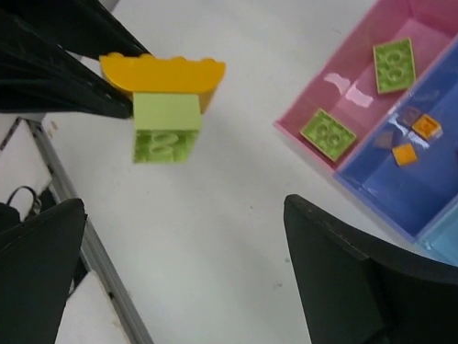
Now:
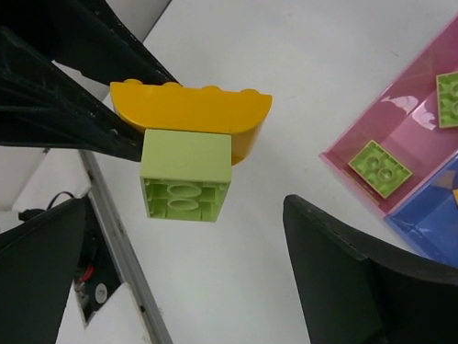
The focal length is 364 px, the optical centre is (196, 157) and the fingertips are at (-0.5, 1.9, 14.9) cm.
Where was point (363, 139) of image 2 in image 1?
[311, 108]
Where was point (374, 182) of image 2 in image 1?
[324, 148]
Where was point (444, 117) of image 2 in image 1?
[382, 84]
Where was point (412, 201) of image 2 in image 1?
[356, 160]
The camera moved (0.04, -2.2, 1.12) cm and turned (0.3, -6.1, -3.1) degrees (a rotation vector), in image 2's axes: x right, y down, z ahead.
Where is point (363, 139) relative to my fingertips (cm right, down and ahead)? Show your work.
Same point in image 1: (311, 108)
Lens distortion: small
Without the rotation = (311, 108) rotated by (-0.3, 6.1, 3.1) degrees = (358, 116)
Parallax in y = 116 - 139 = -23 px
Pixels from centre = 116 - 157 = -41 px
Depth = (focal length * move down - pixels from centre * move ahead) / parallax = (364 * (-2.2) - (-41) * 1.12) / (-23) = (-800.8 - (-45.92)) / (-23) = -754.88 / (-23) = 32.8 cm
Right of the camera = (x - centre x) * depth / focal length = (363 - 196) * 32.8 / 364 = 15.0 cm
Down from the camera = (y - centre y) * depth / focal length = (139 - 157) * 32.8 / 364 = -1.6 cm
From the fingertips = (right, down, depth) - fingertips = (15.0, -1.6, 32.8) - (-0.5, 1.9, 14.9) = (15.5, -3.5, 17.9) cm
Between the fingers? no
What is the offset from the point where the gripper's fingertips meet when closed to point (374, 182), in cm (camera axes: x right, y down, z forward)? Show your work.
Same point in image 1: (324, 148)
Lens distortion: small
Without the rotation = (324, 148) rotated by (-0.3, 6.1, 3.1) degrees = (370, 158)
Parallax in y = 158 - 182 = -24 px
Pixels from centre = 158 - 157 = 1 px
Depth = (focal length * move down - pixels from centre * move ahead) / parallax = (364 * (-2.2) - 1 * 1.12) / (-24) = (-800.8 - 1.12) / (-24) = -801.92 / (-24) = 33.4 cm
Right of the camera = (x - centre x) * depth / focal length = (374 - 196) * 33.4 / 364 = 16.3 cm
Down from the camera = (y - centre y) * depth / focal length = (182 - 157) * 33.4 / 364 = 2.3 cm
From the fingertips = (right, down, depth) - fingertips = (16.3, 2.3, 33.4) - (-0.5, 1.9, 14.9) = (16.8, 0.4, 18.5) cm
Between the fingers? no
